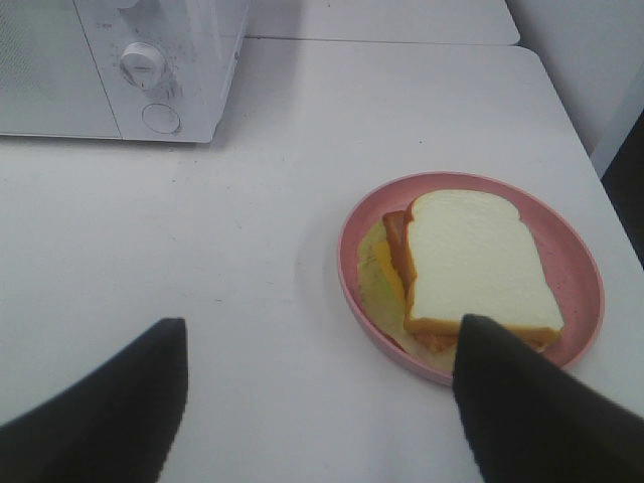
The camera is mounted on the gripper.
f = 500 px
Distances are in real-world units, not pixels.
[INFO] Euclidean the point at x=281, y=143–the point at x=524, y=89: 32.3 cm.
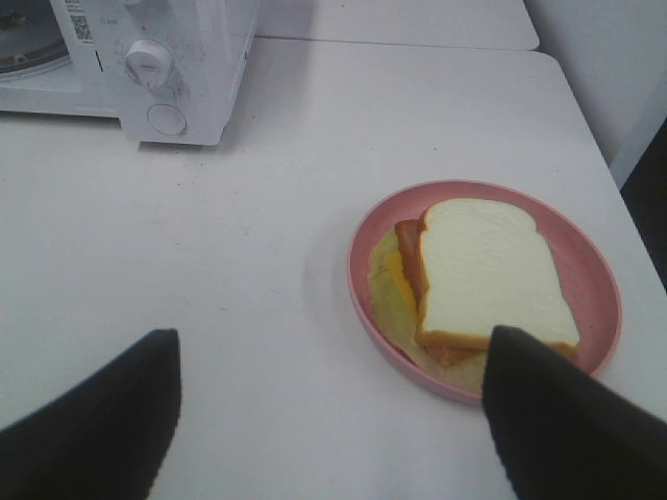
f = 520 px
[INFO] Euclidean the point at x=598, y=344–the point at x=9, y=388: 41.8 cm.
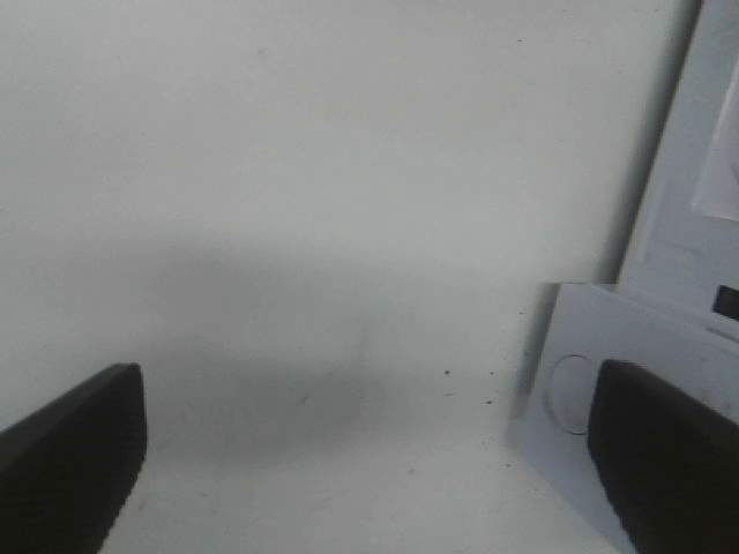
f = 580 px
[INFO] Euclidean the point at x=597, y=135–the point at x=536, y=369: 13.1 cm.
